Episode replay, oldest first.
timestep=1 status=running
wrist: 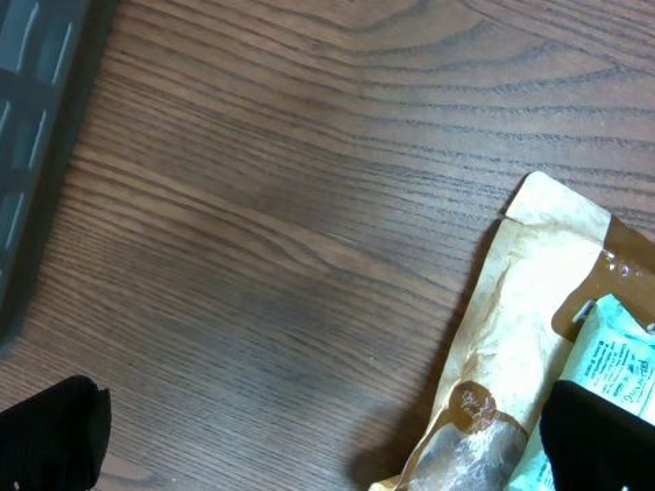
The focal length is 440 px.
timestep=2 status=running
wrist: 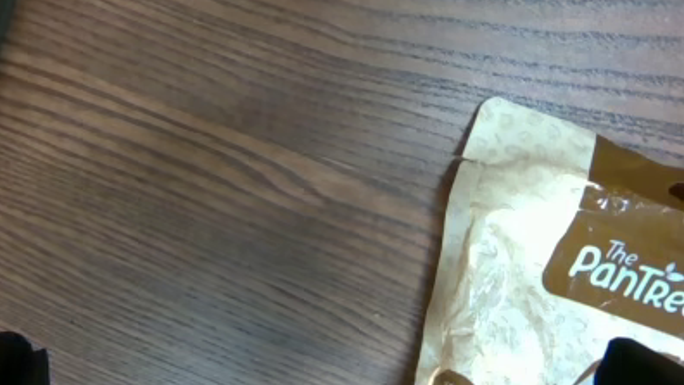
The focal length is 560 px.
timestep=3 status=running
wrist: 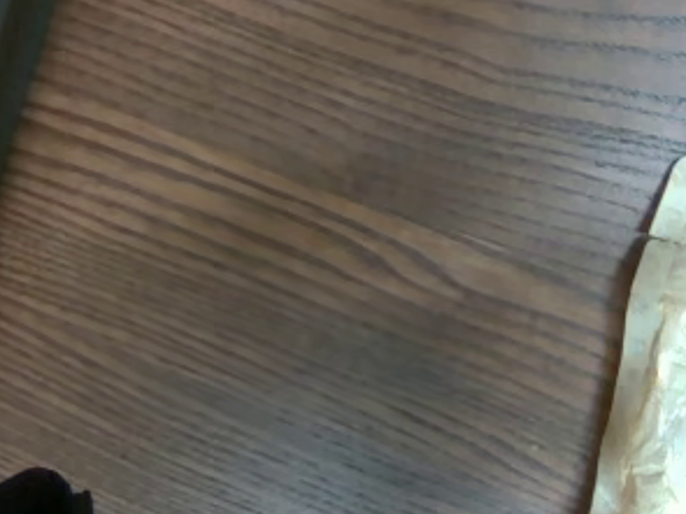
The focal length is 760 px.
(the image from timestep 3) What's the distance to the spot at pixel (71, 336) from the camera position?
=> 0.262 meters
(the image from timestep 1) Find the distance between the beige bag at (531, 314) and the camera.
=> 0.201 meters
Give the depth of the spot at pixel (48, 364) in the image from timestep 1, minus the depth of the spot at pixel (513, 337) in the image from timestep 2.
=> 0.033 meters
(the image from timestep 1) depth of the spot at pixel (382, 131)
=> 0.216 meters
